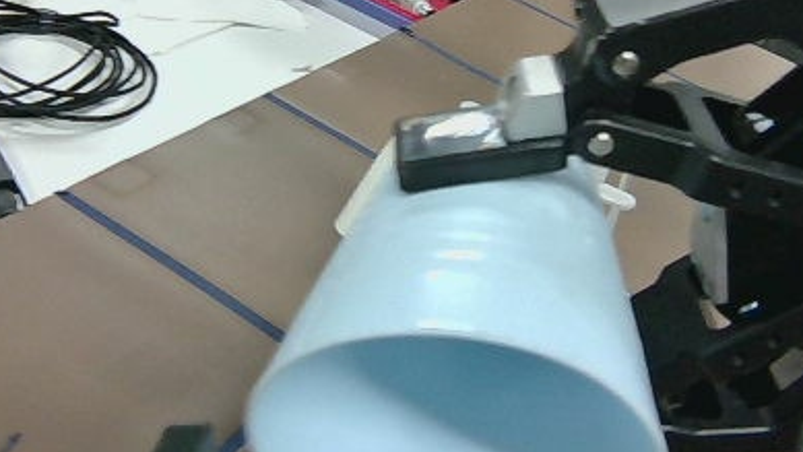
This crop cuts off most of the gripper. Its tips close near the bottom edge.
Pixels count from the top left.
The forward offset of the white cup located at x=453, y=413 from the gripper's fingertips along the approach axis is 7.0 centimetres.
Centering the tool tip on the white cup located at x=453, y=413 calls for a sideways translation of 1.0 centimetres left.
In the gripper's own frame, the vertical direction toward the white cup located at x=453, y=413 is down.
